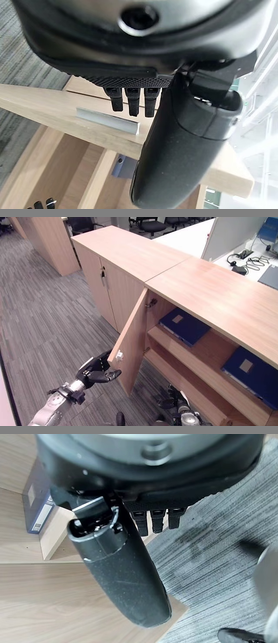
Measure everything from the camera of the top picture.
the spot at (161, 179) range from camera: 2.7 inches
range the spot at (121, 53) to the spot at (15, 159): 33.8 inches
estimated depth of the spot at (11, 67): 21.0 inches
